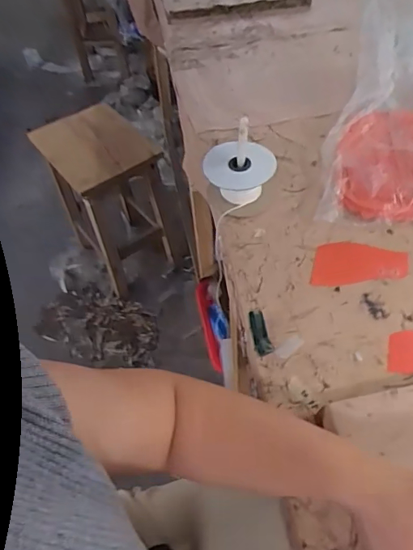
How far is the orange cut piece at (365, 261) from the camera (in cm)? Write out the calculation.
Endpoints: (312, 267), (408, 258)
Real span ≈ 11.6 cm
Span in the image = sqrt((408 - 312)^2 + (267 - 258)^2) = 96 px
Focal length ≈ 470 px
Depth = focal length * real span / span in the image = 470 * 11.6 / 96 = 56.8 cm
